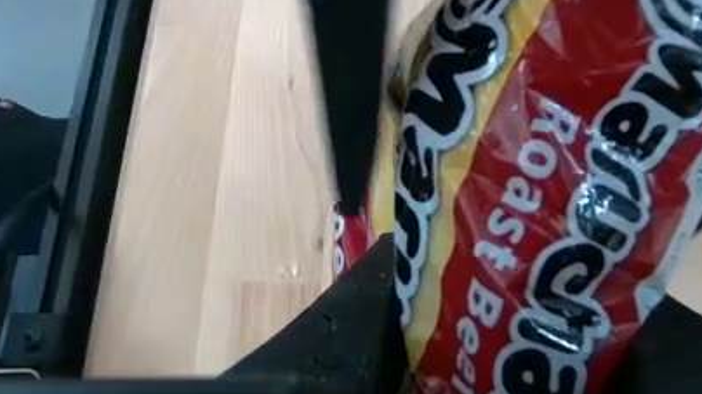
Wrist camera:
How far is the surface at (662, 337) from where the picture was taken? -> approx. 6.3 centimeters
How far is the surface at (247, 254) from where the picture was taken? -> approx. 22.4 centimeters
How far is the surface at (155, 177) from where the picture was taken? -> approx. 24.4 centimeters
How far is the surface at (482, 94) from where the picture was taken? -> approx. 6.4 centimeters
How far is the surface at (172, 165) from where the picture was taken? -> approx. 24.4 centimeters
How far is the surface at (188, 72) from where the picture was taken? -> approx. 25.3 centimeters
